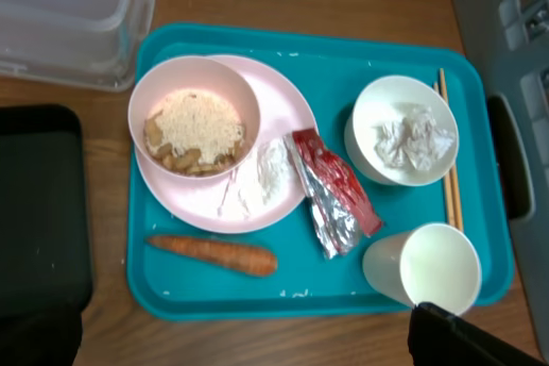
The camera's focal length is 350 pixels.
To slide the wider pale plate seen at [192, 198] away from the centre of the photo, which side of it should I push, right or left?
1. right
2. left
1
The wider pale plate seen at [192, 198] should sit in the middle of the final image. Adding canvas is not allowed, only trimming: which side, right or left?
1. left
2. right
2
